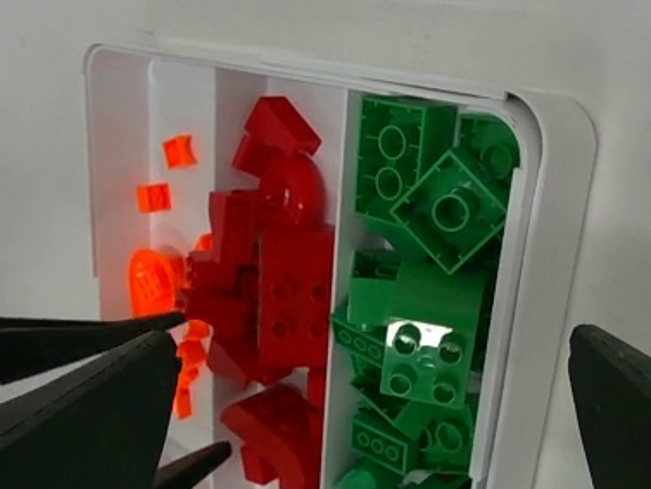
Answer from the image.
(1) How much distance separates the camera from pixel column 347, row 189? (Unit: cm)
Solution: It's roughly 27.7 centimeters from the lens.
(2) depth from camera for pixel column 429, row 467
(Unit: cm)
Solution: I'd estimate 28.9 centimeters.
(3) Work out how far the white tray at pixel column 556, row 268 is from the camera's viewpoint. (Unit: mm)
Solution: It's roughly 242 millimeters from the lens.
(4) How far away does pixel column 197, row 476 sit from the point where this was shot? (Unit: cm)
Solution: I'd estimate 27.4 centimeters.
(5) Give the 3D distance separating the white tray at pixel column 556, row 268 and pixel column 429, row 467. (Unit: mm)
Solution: ~106 millimeters
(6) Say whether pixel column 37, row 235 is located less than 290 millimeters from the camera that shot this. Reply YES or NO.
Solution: NO
